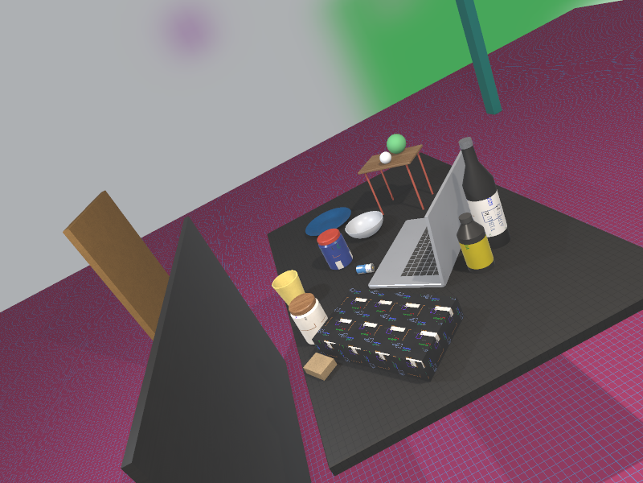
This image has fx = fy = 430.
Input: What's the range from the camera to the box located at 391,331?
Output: about 0.95 m
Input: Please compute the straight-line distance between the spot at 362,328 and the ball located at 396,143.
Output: about 0.71 m
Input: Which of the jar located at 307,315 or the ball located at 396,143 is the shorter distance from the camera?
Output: the jar
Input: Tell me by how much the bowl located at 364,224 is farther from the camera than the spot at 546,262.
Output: about 0.55 m
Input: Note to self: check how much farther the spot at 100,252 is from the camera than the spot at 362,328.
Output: about 1.26 m
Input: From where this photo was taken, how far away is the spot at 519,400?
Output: about 1.49 m
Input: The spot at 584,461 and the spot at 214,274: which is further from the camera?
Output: the spot at 214,274
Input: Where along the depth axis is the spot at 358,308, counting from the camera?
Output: about 1.07 m
